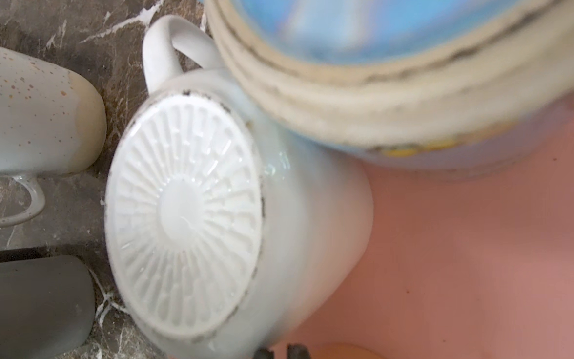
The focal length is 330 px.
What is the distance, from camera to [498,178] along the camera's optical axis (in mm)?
134

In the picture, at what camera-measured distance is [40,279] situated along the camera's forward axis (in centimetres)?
25.3

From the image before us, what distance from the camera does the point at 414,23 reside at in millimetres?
44

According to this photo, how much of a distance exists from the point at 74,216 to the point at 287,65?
322mm

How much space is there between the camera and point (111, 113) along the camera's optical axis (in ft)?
0.920

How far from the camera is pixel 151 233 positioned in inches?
4.33

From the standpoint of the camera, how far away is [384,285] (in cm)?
15.6

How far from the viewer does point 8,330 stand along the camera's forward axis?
0.734 ft

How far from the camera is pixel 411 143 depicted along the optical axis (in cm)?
4.9

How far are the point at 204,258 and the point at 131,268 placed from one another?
3.4 cm

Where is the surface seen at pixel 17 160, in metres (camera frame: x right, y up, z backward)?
(-0.192, 0.012, -0.229)

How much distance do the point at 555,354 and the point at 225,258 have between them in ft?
0.415

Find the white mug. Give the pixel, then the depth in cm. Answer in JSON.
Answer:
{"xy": [187, 213], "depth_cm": 10.2}

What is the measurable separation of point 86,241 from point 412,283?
27.6 cm

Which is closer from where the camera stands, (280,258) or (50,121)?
(280,258)

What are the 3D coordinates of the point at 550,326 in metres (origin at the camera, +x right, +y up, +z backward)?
(0.098, -0.051, -0.124)

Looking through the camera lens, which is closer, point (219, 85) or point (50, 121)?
point (219, 85)
